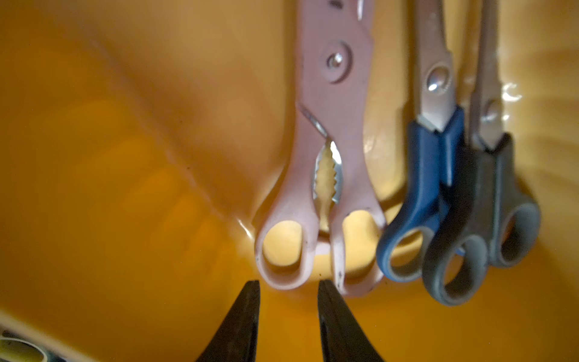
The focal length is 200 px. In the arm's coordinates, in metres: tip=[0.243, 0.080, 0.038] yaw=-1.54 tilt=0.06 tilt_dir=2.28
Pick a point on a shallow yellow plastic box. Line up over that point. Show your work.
Shallow yellow plastic box: pixel (147, 91)
Spot straight below the gripper: (289, 251)
Offset right in the picture ~ -0.056 m
Offset up in the picture ~ 0.081 m
Picture right, in the arm's axes = (cos(yaw), sin(yaw)) = (cos(-1.54), sin(-1.54)) = (0.031, -1.000)
Picture up, in the arm's axes = (-sin(yaw), cos(yaw)) = (1.000, 0.031)
Move = offset right * picture right + offset up * picture up = -0.056 * (0.031, -1.000) + 0.081 * (1.000, 0.031) = (0.079, 0.059) m
Target = tip + move = (0.243, 0.080) + (0.079, 0.059) = (0.322, 0.139) m
Distance to move = sqrt(0.079**2 + 0.059**2) = 0.099 m
Already lined up (within 0.02 m)? 0.099 >= 0.02, so no
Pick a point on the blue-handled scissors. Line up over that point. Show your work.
Blue-handled scissors: pixel (437, 128)
Spot straight below the gripper: (289, 251)
Offset right in the picture ~ 0.060 m
Offset up in the picture ~ 0.067 m
Picture right, in the arm's axes = (cos(yaw), sin(yaw)) = (cos(-1.54), sin(-1.54)) = (0.031, -1.000)
Picture up, in the arm's axes = (-sin(yaw), cos(yaw)) = (1.000, 0.031)
Move = offset right * picture right + offset up * picture up = 0.060 * (0.031, -1.000) + 0.067 * (1.000, 0.031) = (0.069, -0.058) m
Target = tip + move = (0.243, 0.080) + (0.069, -0.058) = (0.312, 0.022) m
Distance to move = sqrt(0.069**2 + (-0.058)**2) = 0.090 m
Already lined up (within 0.02 m)? 0.090 >= 0.02, so no
